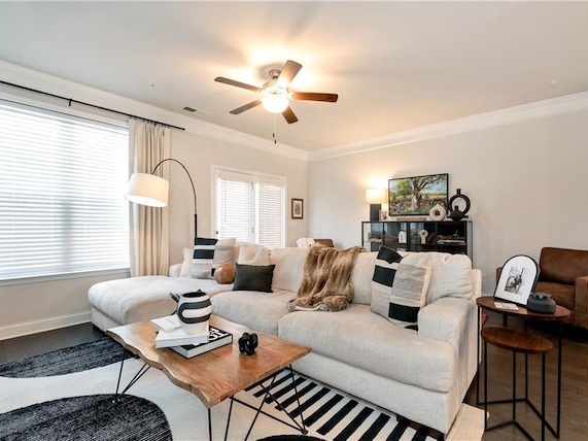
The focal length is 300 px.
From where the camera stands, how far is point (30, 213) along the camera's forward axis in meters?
3.20

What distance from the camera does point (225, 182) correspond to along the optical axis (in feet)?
16.8

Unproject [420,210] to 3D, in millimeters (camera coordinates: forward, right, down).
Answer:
(5044, 2131, -165)

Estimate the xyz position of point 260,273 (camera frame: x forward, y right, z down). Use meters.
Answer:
(3.12, -0.36, 0.56)

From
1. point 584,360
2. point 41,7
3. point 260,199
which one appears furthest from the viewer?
point 260,199

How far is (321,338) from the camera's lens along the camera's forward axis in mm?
2035

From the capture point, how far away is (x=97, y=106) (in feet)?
11.8

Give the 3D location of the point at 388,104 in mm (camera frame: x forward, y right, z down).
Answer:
(4016, 1271, -1559)

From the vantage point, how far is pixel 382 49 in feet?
9.01

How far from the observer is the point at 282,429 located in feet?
5.48

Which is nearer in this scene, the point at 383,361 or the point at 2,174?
the point at 383,361

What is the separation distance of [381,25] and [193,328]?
2.63m

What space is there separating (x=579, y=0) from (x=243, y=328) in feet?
11.0

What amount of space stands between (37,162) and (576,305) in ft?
19.1

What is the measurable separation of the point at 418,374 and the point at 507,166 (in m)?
3.93

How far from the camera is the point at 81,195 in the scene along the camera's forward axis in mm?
3558

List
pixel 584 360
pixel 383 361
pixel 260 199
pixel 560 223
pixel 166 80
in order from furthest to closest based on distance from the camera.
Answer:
pixel 260 199
pixel 560 223
pixel 166 80
pixel 584 360
pixel 383 361

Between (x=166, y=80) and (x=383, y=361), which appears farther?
(x=166, y=80)

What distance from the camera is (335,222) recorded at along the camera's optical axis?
20.5ft

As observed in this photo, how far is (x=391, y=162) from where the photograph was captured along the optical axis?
17.8ft

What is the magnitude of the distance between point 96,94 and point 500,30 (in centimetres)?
428

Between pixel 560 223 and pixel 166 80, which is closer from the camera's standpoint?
pixel 166 80

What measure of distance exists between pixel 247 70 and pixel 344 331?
272 cm
